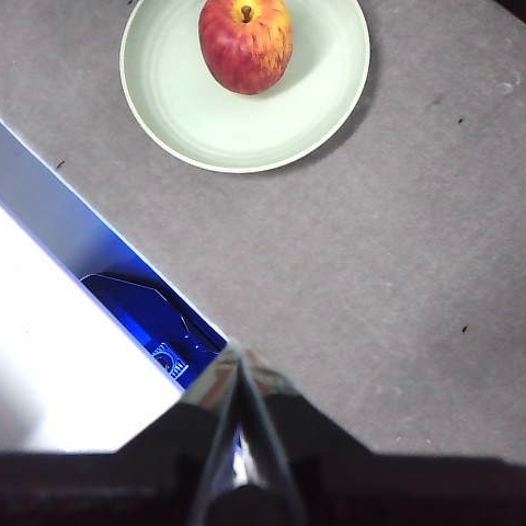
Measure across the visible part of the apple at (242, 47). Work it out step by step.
Actual size ≈ 6.7 cm
Edges: (201, 47), (292, 47)
Size in pixels = 292 - 201 = 91 px
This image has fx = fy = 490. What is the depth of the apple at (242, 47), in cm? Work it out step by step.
Depth = focal length × actual size / size in pixels = 490 × 6.7 / 91 = 36.1 cm
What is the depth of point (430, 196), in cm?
38.9
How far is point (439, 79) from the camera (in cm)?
40.6
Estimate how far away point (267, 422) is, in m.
0.089
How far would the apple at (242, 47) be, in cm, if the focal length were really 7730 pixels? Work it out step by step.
Depth = focal length × actual size / size in pixels = 7730 × 6.7 / 91 = 569.1 cm
